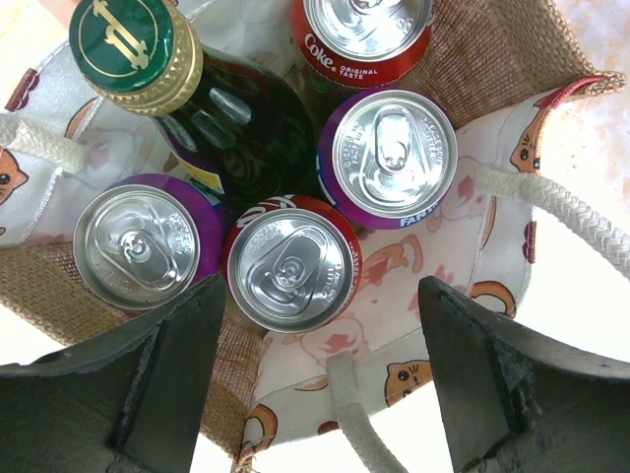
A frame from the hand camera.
Tell me how far the end effector's fingertips are from the purple can located at <388, 145>.
[1] 122 mm
[2] 19 mm
[3] 35 mm
[4] 65 mm
[4]
distance from camera to the red cola can located at <291, 256>?
[1] 340 mm
[2] 77 mm
[3] 162 mm
[3]
How far ahead, along the approach direction, is the green-capped bottle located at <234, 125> from the gripper fingers?
[1] 45 mm
[2] 70 mm
[1]
What left-right shift would put the TCP in line with the red cola can located at <291, 256>?
13 mm left
does the gripper's pointing line pass within 30 mm of the green-capped bottle
[1] Yes
[2] No
[2]
By how much should the gripper move forward to bring its tips level with the bag located at <528, 66>?
[1] 46 mm
[2] 32 mm
[3] 92 mm
[4] 65 mm
[4]
fingers to the handle located at <21, 137> how far
[1] 115 mm
[2] 66 mm
[1]
Sideways move to line up with the bag located at <528, 66>, please.
[1] 79 mm right
[2] 79 mm left
[1]
